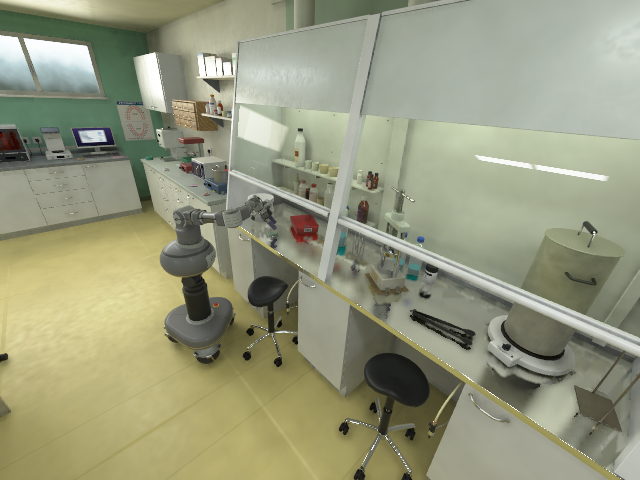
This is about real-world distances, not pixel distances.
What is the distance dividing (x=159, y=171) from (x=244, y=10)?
78.93 inches

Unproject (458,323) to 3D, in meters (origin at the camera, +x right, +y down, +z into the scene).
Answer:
(0.639, 0.385, 1.283)

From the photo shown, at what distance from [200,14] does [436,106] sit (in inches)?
121.57

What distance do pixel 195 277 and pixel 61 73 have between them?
13.333 ft

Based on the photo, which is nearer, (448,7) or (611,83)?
(611,83)

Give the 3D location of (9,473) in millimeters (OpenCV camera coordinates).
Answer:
(-1569, 1180, 1405)

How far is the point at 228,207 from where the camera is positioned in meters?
2.233

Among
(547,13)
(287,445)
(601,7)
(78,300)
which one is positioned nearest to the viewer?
(601,7)

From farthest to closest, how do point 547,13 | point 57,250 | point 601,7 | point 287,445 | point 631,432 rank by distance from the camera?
point 57,250, point 287,445, point 631,432, point 547,13, point 601,7

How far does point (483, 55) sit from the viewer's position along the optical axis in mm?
887

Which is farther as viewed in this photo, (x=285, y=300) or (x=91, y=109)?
(x=91, y=109)

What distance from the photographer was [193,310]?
6.453 feet

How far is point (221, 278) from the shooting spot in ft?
9.718

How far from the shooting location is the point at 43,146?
12.547ft

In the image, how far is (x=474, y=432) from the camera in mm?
1086

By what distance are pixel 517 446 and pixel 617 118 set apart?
3.490 ft

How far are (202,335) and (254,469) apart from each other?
2.803 ft

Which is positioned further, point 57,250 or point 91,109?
point 91,109

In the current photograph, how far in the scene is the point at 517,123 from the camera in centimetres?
84.6

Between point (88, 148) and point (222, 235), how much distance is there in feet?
10.350

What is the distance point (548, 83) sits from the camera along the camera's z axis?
0.785 metres

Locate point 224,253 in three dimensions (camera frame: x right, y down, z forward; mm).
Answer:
(-967, 137, 2813)

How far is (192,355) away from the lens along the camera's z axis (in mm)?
2081
